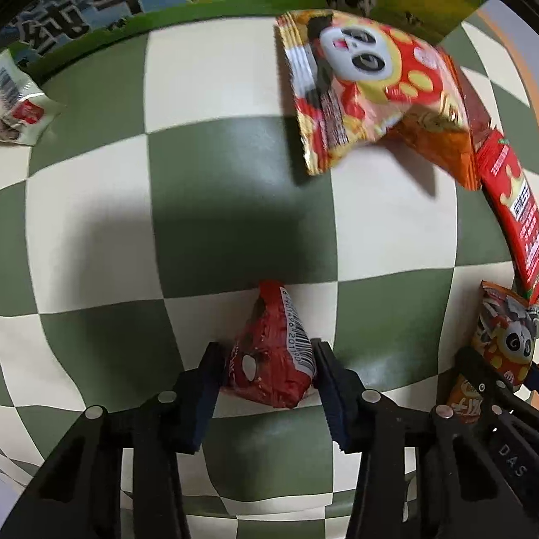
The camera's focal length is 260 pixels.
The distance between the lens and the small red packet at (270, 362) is 8.6 cm.
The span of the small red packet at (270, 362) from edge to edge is 3.0 cm.
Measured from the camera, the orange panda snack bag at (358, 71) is 5.3 cm away.
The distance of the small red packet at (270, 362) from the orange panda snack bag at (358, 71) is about 9.9 cm.
